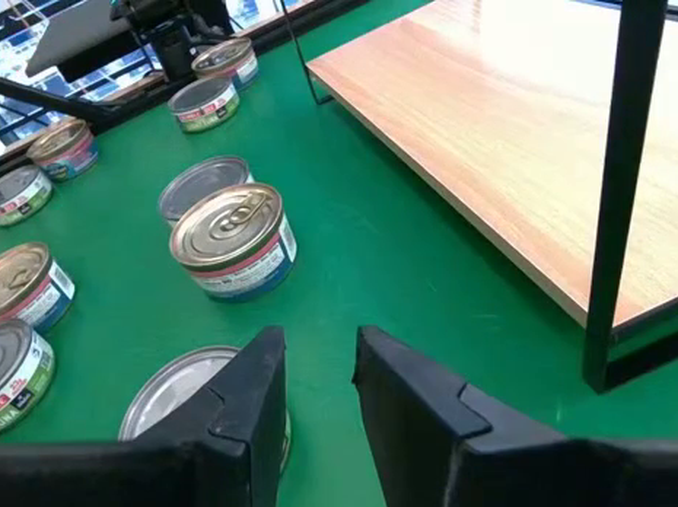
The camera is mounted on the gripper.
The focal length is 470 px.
1. If the camera rolled a half turn around its lens axis, which side of the image would the silver-lidded tin at (162,394) be on, left or right?
Right
2. Which direction of camera yaw, right or left, would bring the silver-lidded tin at (162,394) closer to the middle of the image?
Left
